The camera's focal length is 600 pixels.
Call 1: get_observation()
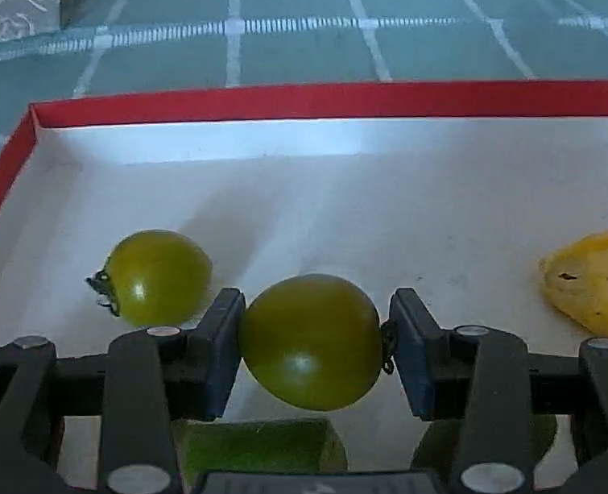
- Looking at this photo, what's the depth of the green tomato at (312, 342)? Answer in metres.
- 0.131 m
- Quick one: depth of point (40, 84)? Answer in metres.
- 0.342 m
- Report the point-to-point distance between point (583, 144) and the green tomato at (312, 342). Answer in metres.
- 0.216 m
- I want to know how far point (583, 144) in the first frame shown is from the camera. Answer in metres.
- 0.280 m
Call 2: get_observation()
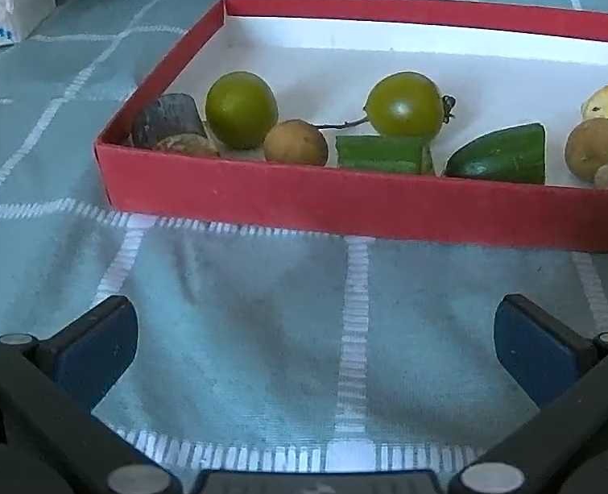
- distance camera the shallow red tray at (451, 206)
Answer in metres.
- 0.217 m
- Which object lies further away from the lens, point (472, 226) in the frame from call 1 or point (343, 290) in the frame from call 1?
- point (472, 226) in the frame from call 1
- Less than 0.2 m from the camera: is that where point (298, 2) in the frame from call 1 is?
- nope
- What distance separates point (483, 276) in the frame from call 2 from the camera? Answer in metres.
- 0.219 m
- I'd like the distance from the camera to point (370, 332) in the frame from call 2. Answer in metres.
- 0.202 m
